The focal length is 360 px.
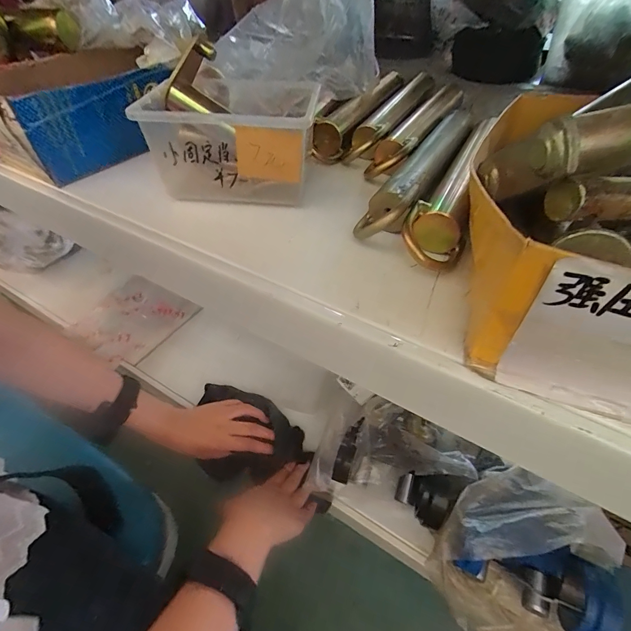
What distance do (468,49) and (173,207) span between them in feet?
1.660

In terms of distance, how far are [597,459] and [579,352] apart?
0.051 meters

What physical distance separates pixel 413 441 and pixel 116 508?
1.178 feet

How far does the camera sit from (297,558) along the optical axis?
2.455 feet

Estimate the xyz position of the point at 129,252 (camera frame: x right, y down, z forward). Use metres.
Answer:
(-0.149, -0.050, 0.285)

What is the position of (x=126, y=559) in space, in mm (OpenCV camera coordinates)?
(-203, 262, 384)

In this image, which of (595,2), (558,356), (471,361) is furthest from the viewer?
(595,2)

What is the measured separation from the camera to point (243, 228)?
0.301 m

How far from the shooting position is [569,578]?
1.124ft

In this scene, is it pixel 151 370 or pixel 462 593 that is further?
pixel 151 370

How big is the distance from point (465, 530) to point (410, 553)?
11.5cm

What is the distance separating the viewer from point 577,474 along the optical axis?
0.172m

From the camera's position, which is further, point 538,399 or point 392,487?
point 392,487

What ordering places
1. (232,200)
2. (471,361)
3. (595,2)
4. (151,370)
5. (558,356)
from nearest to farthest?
(558,356)
(471,361)
(232,200)
(595,2)
(151,370)

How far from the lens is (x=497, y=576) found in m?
0.394

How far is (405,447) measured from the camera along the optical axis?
1.430 ft

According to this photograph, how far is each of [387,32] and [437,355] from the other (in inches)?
22.58

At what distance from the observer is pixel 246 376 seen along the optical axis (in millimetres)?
669

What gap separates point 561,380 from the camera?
164 millimetres

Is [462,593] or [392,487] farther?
[392,487]

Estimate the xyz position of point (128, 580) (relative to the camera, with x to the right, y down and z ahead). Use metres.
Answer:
(-0.193, 0.273, 0.369)

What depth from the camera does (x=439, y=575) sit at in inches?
15.04

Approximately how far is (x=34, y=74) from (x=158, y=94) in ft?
0.593
